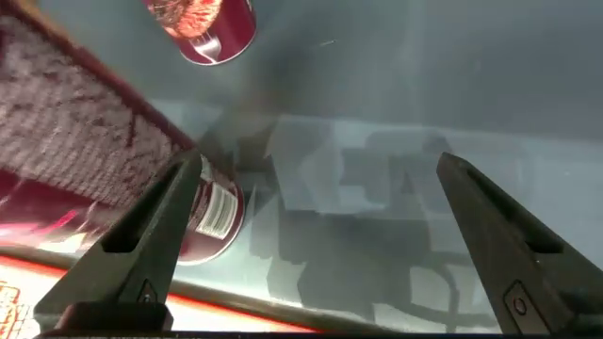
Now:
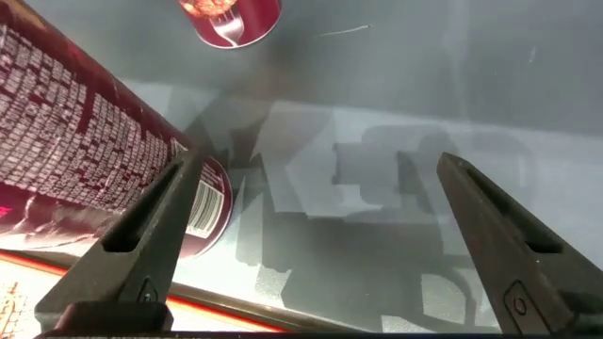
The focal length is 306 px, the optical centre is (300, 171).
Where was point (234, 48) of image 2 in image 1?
[214, 64]
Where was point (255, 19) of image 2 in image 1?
[231, 38]
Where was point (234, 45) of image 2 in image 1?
[213, 62]
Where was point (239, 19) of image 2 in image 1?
[216, 39]
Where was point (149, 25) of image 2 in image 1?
[136, 45]
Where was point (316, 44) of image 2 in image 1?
[287, 60]
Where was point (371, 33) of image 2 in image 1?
[337, 48]
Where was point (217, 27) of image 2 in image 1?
[196, 47]
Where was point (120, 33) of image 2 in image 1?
[110, 53]
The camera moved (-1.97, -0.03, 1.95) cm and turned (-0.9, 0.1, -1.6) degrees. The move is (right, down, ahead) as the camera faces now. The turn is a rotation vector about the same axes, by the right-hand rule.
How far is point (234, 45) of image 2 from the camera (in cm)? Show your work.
Match in image 1: (213, 62)
Lens distortion: small
Corrected for the turn = (213, 62) rotated by (0.9, -0.1, 1.6) degrees = (215, 54)
Shift in x = 215 - 234 = -19 px
Pixels from centre = 215 - 300 = -85 px
Depth = (focal length * move right - pixels from centre * move ahead) / shift = (306 * (-1.97) - (-85) * 1.95) / (-19) = (-602.82 - (-165.75)) / (-19) = -437.07 / (-19) = 23.0 cm
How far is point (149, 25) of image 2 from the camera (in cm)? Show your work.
Match in image 1: (136, 45)
Lens distortion: small
Corrected for the turn = (136, 45) rotated by (0.9, -0.1, 1.6) degrees = (138, 35)
Shift in x = 138 - 149 = -11 px
Pixels from centre = 138 - 300 = -162 px
Depth = (focal length * move right - pixels from centre * move ahead) / shift = (306 * (-1.97) - (-162) * 1.95) / (-11) = (-602.82 - (-315.9)) / (-11) = -286.92 / (-11) = 26.1 cm
